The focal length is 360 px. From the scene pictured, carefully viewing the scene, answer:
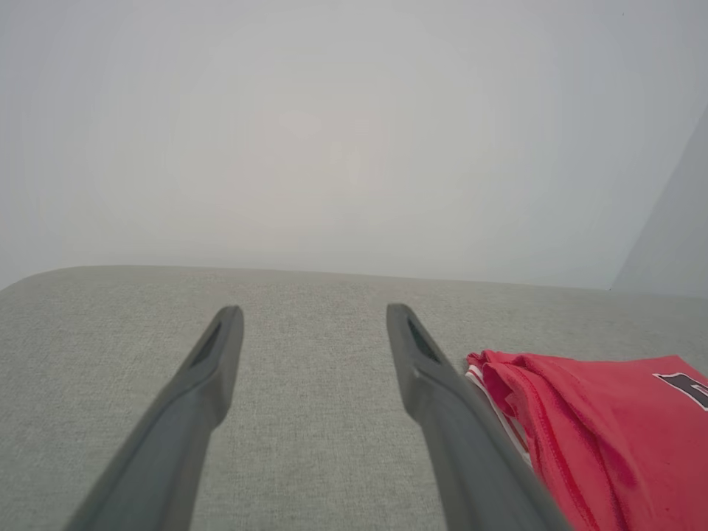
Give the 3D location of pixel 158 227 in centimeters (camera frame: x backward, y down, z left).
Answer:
(-57.6, -6.4, 32.7)

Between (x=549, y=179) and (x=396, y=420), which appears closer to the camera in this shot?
(x=396, y=420)

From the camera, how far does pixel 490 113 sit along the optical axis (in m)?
0.581

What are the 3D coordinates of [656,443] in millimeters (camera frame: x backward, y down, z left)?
(-231, 109, -184)

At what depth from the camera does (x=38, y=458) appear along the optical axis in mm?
206

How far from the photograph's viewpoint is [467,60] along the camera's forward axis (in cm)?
53.4

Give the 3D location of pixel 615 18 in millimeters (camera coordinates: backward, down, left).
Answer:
(-536, -366, -387)

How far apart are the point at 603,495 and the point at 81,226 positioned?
71.0 cm

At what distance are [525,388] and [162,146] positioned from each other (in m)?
0.551

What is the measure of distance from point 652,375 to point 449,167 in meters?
0.410

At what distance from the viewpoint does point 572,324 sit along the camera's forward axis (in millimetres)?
395

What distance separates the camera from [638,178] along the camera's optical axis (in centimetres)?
68.5

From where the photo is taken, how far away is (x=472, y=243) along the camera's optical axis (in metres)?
0.693

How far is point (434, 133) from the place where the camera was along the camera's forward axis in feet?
1.904

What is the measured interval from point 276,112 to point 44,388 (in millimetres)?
440

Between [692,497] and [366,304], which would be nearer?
[692,497]

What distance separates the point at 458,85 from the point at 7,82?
65.4cm

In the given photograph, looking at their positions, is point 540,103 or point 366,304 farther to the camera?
point 540,103

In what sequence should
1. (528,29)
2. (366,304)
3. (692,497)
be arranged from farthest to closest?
(528,29) → (366,304) → (692,497)

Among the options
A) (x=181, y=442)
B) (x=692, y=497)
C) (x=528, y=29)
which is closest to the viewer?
(x=181, y=442)

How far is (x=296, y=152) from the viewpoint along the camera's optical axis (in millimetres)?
557

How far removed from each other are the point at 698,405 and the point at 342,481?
24.8 centimetres

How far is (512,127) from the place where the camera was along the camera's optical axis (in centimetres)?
59.7
